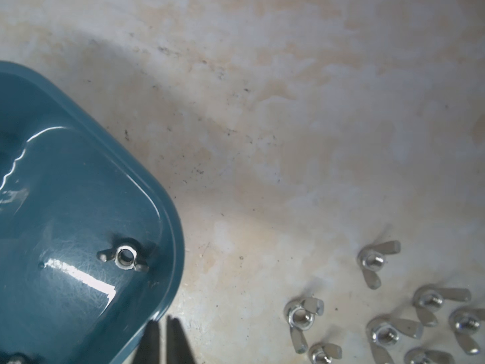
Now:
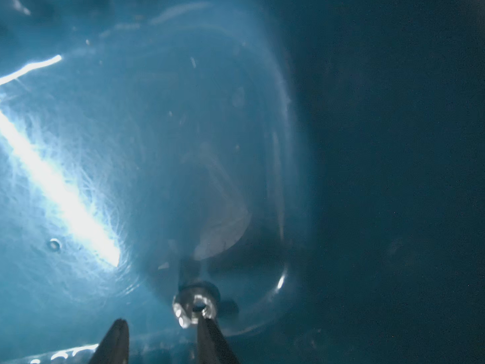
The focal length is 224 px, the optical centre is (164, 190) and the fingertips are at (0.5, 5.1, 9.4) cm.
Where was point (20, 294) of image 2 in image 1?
[41, 308]
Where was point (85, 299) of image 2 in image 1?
[71, 290]
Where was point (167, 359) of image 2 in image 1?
[129, 298]
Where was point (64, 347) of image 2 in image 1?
[79, 334]
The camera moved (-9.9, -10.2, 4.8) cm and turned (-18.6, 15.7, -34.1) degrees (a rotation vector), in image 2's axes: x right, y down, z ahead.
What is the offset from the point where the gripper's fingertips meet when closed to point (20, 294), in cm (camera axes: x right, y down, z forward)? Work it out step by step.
In image 1: (41, 308)
Lens distortion: small
With the camera's turn undone = (41, 308) rotated by (18.6, -15.7, 34.1) degrees = (-77, 126)
Shift in y = 126 - 294 = -168 px
Pixels from centre = 126 - 190 = -64 px
Depth = (focal length * move down - pixels from centre * move ahead) / shift = (224 * (-10.2) - (-64) * 4.8) / (-168) = (-2284.8 - (-307.2)) / (-168) = -1977.6 / (-168) = 11.8 cm
Right of the camera ~ -7.6 cm
Down from the camera ~ 5.1 cm
Offset = (right, down, depth) - fingertips = (-7.6, 5.1, 11.8) - (0.5, 5.1, 9.4) = (-8.1, 0.0, 2.4) cm
If I closed now, would that point be between the fingertips? no
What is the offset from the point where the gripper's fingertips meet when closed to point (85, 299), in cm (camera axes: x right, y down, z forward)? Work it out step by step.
In image 1: (71, 290)
Lens distortion: small
With the camera's turn undone = (71, 290) rotated by (18.6, -15.7, 34.1) degrees = (-29, 130)
Shift in y = 130 - 299 = -169 px
Pixels from centre = 130 - 190 = -60 px
Depth = (focal length * move down - pixels from centre * move ahead) / shift = (224 * (-10.2) - (-60) * 4.8) / (-169) = (-2284.8 - (-288)) / (-169) = -1996.8 / (-169) = 11.8 cm
Right of the camera ~ -4.1 cm
Down from the camera ~ 5.4 cm
Offset = (right, down, depth) - fingertips = (-4.1, 5.4, 11.8) - (0.5, 5.1, 9.4) = (-4.6, 0.3, 2.4) cm
If I closed now, would that point be between the fingertips? no
